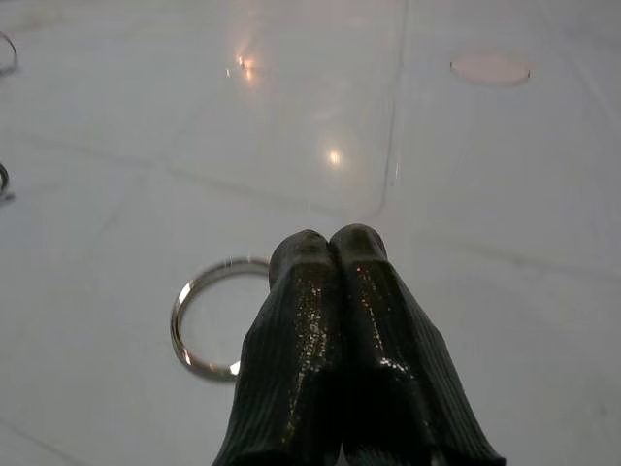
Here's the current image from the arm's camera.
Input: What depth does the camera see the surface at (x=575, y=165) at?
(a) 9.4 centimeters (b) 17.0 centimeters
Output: (b)
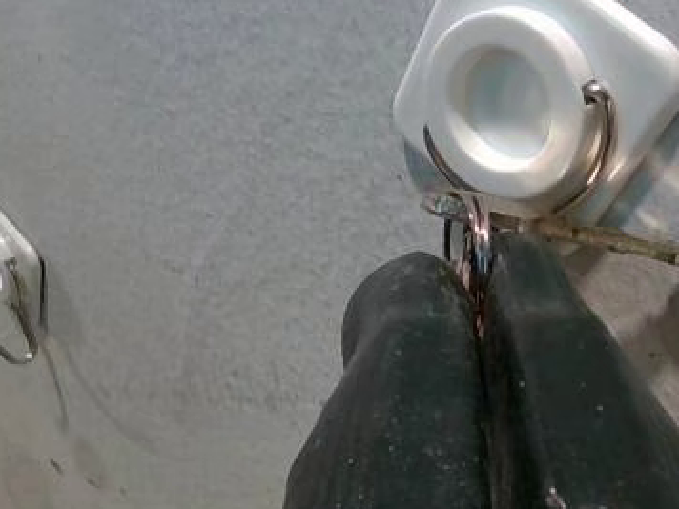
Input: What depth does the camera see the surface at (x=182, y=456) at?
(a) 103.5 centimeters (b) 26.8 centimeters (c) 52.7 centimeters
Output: (b)
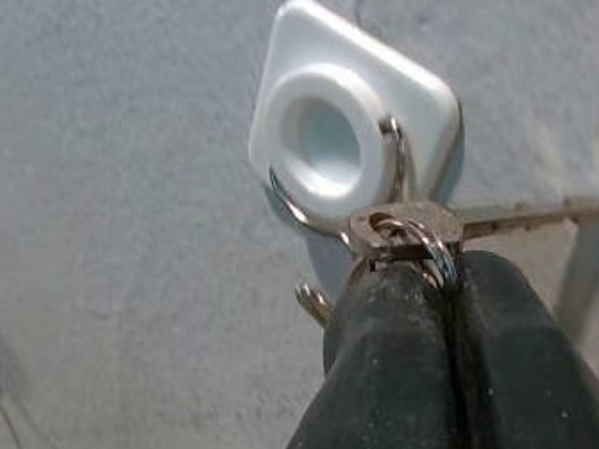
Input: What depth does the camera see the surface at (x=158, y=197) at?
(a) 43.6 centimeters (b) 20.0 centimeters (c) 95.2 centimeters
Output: (b)
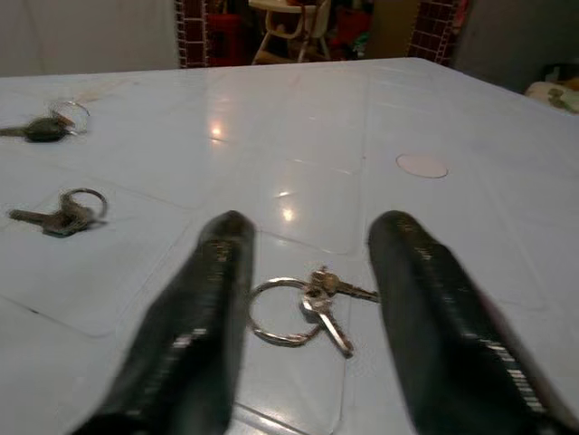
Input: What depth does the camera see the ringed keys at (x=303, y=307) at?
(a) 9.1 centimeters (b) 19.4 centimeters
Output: (b)
